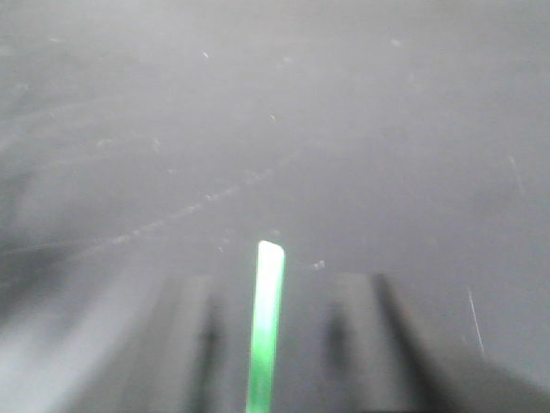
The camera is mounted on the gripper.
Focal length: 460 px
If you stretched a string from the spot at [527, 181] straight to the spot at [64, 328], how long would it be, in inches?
Straight line: 9.2 inches.
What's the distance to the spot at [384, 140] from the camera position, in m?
I'd say 0.252 meters.
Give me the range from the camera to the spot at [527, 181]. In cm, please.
23.5 centimeters.
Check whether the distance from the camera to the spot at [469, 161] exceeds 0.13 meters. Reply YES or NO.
YES
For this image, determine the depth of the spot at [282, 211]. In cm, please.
It's about 23.8 centimeters away.
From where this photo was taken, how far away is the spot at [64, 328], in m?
About 0.214 meters from the camera.
